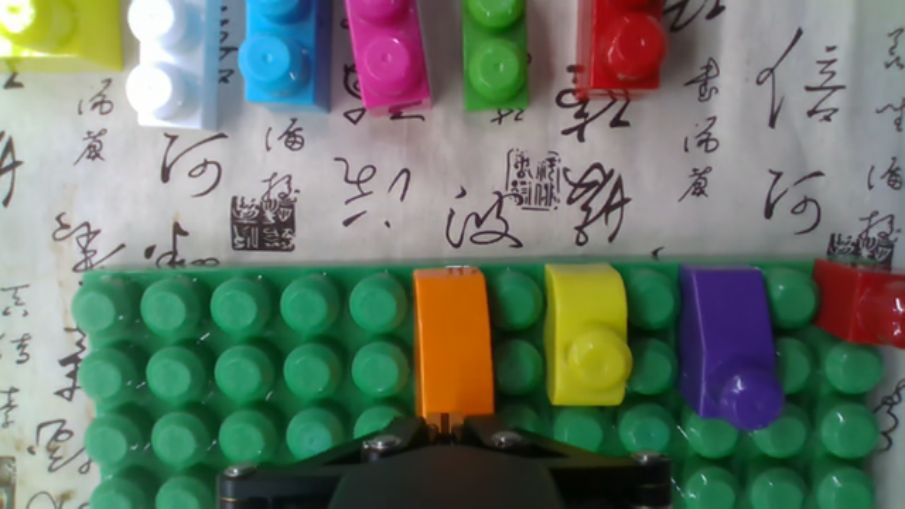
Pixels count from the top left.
### 2 cm of clearance, enough for the orange brick at [454, 359]? (yes/no)
No

### please estimate depth for the orange brick at [454, 359]
Answer in a sentence.
Along the camera's viewing axis, the orange brick at [454, 359] is 28.0 cm out.

### Next: overall length of the orange brick at [454, 359]. Answer in a sentence.
Physically, the orange brick at [454, 359] is about 6.4 cm in length.

### What distance is the green brick at [495, 27] from the camera at? Answer in a sentence.
The distance from the camera to the green brick at [495, 27] comes out to 29.1 cm.

